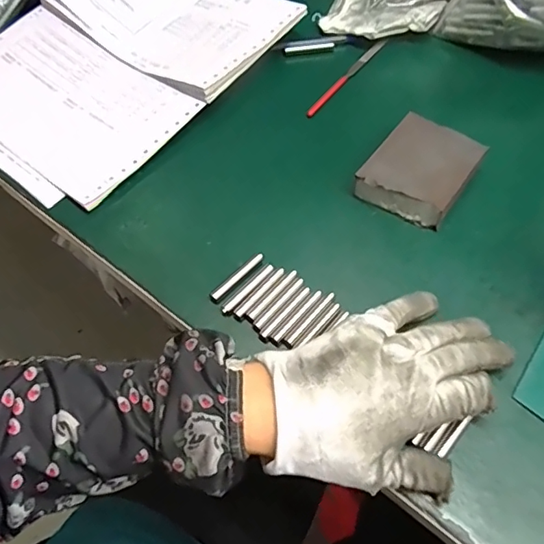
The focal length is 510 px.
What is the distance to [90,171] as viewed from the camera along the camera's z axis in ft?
1.371

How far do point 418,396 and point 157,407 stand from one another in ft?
0.465

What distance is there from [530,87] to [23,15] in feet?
1.774

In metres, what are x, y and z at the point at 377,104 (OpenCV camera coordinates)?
(0.111, -0.176, 0.536)

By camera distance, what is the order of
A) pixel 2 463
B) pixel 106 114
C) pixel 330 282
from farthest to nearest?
pixel 106 114, pixel 330 282, pixel 2 463

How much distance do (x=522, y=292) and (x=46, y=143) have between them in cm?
40.6

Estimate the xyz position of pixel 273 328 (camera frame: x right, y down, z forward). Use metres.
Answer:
(0.001, 0.038, 0.343)

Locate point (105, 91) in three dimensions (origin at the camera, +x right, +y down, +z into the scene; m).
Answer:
(-0.159, -0.172, 0.488)

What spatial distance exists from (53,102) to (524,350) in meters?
0.451

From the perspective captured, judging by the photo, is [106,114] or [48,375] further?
[106,114]

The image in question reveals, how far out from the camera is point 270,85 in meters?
0.489

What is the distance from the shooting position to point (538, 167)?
560 millimetres

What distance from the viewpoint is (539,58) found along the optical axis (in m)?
0.513

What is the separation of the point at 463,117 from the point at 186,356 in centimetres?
42.7

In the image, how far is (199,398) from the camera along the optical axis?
0.266 meters

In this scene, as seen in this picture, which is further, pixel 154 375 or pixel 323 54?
pixel 323 54

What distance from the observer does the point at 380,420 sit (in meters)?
0.272

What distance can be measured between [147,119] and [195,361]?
260 millimetres

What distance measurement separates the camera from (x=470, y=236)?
0.388 m

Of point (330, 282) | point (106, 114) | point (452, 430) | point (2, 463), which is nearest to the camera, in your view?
point (2, 463)

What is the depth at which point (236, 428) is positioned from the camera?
26.7 cm

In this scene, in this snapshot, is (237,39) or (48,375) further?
(237,39)

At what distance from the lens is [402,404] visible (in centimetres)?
27.6
